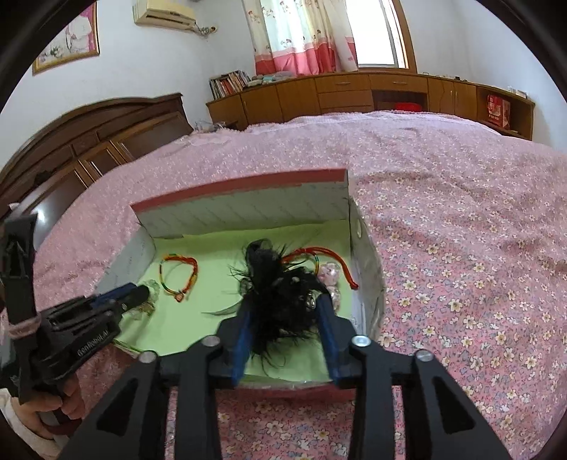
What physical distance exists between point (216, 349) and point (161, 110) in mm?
1839

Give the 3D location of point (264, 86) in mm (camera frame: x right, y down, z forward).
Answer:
(-193, -1526, 1667)

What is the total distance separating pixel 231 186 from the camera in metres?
0.20

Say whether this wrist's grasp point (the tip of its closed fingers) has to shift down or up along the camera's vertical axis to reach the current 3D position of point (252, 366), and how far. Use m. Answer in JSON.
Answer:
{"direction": "down", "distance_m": 0.050}

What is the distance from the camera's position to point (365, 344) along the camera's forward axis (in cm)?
7.2

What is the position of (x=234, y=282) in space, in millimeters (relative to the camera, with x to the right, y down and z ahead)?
(-49, 36, 209)

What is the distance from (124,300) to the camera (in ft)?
0.50

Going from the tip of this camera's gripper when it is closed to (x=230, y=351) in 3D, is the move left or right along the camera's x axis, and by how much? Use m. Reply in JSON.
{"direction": "left", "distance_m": 0.021}

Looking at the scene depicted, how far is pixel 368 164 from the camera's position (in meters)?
0.30

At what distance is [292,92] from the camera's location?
1667mm

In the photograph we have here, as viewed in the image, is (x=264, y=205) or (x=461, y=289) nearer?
(x=461, y=289)

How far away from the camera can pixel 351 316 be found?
156 mm

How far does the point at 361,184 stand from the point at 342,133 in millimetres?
207

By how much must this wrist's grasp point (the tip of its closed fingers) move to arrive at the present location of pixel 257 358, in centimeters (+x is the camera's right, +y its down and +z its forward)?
(-2.1, 4.4, 1.1)

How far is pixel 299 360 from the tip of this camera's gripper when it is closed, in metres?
0.04

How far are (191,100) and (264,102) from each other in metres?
0.72

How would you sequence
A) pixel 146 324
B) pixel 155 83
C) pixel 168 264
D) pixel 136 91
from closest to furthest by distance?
pixel 146 324, pixel 168 264, pixel 136 91, pixel 155 83

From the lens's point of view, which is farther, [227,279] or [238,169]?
[238,169]

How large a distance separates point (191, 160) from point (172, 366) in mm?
642

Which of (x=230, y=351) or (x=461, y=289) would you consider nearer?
(x=230, y=351)

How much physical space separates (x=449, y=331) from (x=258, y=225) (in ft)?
0.67

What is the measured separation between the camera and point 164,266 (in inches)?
10.11

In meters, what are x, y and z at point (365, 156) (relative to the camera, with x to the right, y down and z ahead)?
(0.135, -0.150, 0.325)

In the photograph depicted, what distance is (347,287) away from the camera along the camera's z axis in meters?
0.18

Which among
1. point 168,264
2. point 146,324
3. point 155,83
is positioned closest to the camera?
point 146,324

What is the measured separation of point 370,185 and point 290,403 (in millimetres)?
267

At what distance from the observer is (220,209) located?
22.4 cm
